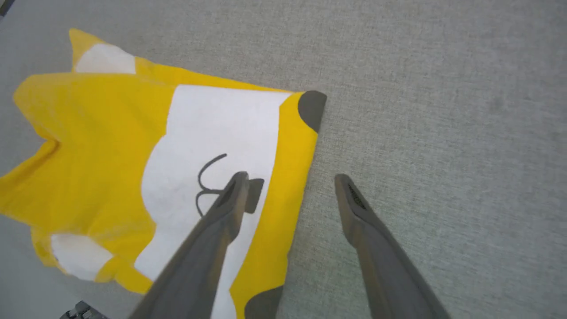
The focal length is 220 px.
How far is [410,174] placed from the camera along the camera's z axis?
0.123 meters

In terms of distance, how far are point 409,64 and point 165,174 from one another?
16.8cm

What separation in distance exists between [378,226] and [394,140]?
70mm

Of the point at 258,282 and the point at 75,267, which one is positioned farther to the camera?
the point at 75,267

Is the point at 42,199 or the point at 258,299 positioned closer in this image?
the point at 258,299

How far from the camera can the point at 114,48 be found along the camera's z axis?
171mm

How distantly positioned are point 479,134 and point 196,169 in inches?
6.45

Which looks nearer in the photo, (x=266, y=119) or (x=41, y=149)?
(x=266, y=119)

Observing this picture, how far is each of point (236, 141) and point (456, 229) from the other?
0.130 metres

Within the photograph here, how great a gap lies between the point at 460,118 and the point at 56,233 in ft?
0.932

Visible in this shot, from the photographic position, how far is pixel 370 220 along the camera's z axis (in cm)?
7.8

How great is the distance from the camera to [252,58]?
163mm

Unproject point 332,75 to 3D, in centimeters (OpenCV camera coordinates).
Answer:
(3.2, -5.6, 14.6)

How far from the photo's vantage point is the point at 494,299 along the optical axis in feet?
0.339

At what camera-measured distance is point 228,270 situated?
120mm

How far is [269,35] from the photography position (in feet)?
0.540

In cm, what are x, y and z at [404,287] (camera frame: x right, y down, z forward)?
(3.2, 3.4, 5.7)

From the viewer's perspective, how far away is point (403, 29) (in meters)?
0.143

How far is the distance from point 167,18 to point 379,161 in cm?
21.9

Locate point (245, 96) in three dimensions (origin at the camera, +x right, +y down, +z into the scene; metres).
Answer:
(-0.024, -0.039, 0.138)

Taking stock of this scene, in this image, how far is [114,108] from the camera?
0.485ft
